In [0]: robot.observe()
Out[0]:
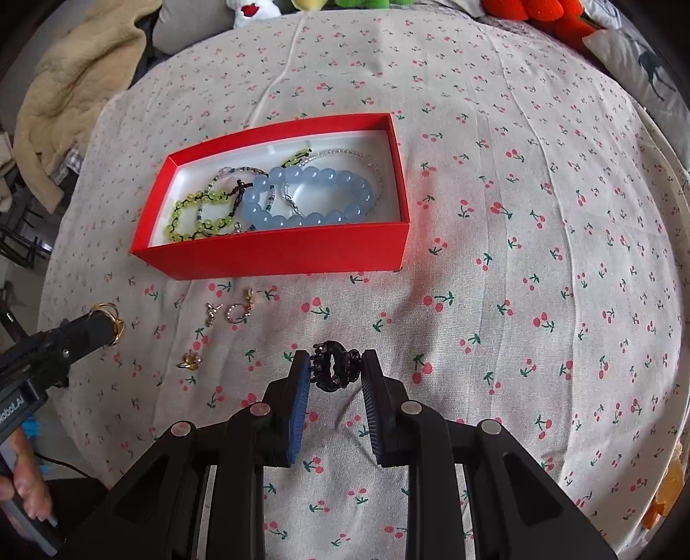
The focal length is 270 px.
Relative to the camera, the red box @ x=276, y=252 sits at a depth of 15.0 cm.
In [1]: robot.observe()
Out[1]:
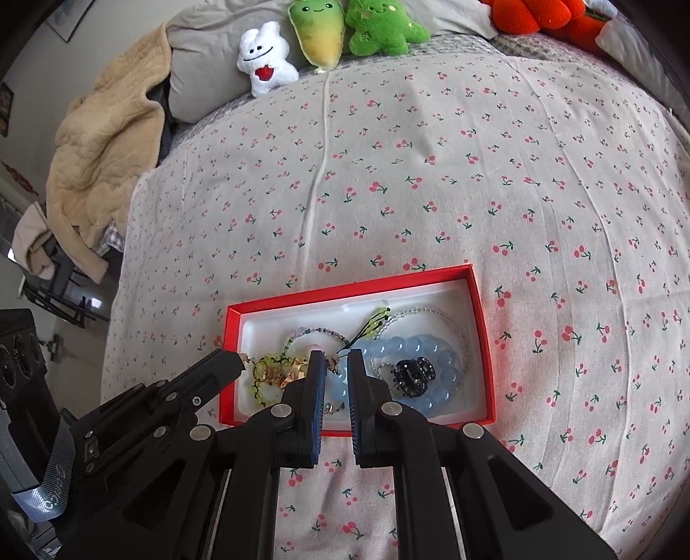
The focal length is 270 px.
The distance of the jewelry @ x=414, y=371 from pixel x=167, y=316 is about 32.6 cm.
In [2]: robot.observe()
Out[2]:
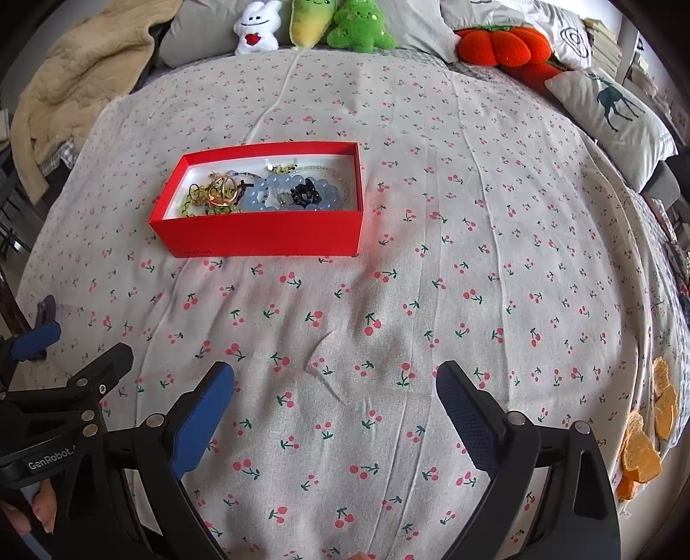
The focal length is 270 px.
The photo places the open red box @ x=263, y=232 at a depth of 20.2 cm.
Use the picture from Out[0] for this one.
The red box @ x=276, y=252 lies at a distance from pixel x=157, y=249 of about 8.2 cm.
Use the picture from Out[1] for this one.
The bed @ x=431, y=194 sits 22.1 cm from the camera.
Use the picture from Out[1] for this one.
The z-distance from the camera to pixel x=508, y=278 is 18.0 cm.
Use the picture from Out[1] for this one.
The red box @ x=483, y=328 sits 12.8 cm from the camera.
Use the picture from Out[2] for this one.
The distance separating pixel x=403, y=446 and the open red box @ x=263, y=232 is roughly 18.9 cm.
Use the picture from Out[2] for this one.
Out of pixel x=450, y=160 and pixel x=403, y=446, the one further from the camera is pixel x=450, y=160.
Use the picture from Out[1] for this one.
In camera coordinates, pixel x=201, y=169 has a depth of 40.6 cm.
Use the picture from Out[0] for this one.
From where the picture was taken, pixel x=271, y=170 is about 15.6 cm away.
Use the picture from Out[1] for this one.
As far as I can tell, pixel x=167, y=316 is 31.1 cm from the camera.
